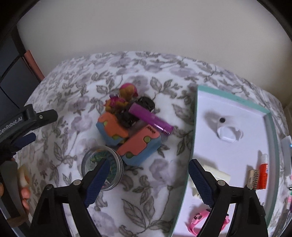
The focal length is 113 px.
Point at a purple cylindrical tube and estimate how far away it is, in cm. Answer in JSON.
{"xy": [150, 118], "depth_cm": 18.5}
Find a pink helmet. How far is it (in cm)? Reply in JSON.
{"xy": [128, 84], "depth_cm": 21.4}
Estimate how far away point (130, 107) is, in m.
0.190
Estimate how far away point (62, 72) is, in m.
0.395
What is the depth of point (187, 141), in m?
0.184
